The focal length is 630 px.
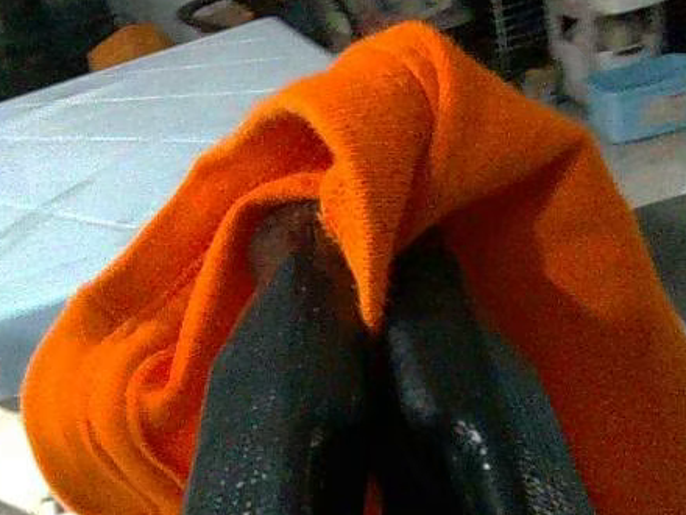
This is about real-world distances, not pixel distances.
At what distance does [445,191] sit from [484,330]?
19mm

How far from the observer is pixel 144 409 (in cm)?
10.1

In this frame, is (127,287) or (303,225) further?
(127,287)

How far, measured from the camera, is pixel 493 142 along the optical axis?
0.083m

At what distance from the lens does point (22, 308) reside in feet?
0.895

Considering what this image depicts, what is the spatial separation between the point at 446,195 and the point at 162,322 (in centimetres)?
5.9

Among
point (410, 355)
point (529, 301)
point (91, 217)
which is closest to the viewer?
point (410, 355)

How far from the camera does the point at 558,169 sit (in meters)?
0.093

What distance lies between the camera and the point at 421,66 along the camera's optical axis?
81 millimetres

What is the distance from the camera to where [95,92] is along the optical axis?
2.501 feet

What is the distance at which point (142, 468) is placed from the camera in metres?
0.104

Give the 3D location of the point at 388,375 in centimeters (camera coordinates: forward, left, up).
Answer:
(6.8, -0.5, -1.2)

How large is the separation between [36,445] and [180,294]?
0.040 meters

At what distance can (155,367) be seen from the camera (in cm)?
10.6

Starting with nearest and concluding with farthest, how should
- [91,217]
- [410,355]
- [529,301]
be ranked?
[410,355], [529,301], [91,217]

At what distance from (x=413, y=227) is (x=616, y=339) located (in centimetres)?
4.2

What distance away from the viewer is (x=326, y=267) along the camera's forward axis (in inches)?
2.85

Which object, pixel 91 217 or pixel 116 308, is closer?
pixel 116 308

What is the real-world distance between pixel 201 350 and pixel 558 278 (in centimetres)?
5.6

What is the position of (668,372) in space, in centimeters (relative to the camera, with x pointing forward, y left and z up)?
(10.0, -4.8, -1.7)

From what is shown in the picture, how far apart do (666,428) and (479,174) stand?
1.94 inches

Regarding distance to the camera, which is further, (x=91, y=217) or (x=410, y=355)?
(x=91, y=217)

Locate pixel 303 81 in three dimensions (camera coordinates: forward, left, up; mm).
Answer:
(81, 5, 23)
